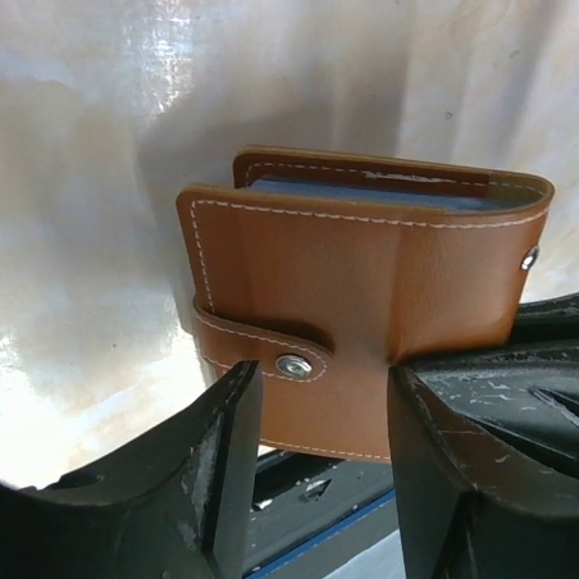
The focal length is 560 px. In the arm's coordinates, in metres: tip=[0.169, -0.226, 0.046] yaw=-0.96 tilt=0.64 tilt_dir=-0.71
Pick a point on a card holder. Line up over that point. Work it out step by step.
Card holder: at (346, 282)
Going straight down, the gripper lands at: (317, 376)
Error right in the picture: about 0.006 m
Error up in the picture: about 0.031 m
Picture right, in the arm's axes = (cos(yaw), sin(yaw)) = (cos(-0.96), sin(-0.96)) = (0.574, -0.819)
Picture up, in the arm's axes = (-sin(yaw), cos(yaw)) = (0.819, 0.574)
Move = error right * picture right + error up * picture up = 0.006 * (0.574, -0.819) + 0.031 * (0.819, 0.574) = (0.029, 0.013) m
Goal = tip + move = (0.169, -0.226) + (0.029, 0.013) = (0.198, -0.213) m
Distance to move = sqrt(0.029^2 + 0.013^2) = 0.032 m
Lined up before the move (within 0.02 m)? 0.032 >= 0.02, so no
